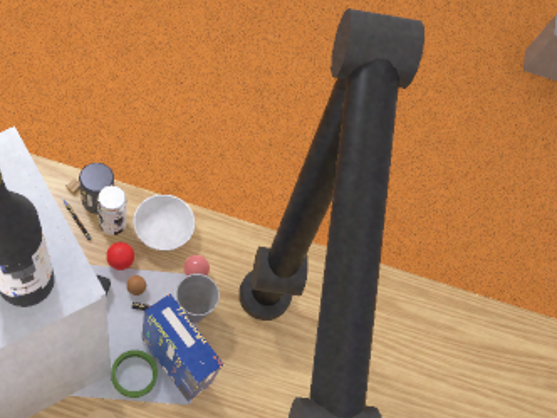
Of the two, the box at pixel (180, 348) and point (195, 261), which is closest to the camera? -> box at pixel (180, 348)
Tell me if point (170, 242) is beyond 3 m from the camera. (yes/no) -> no
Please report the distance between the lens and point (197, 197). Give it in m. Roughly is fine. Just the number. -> 2.3
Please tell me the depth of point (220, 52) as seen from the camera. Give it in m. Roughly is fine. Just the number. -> 2.5
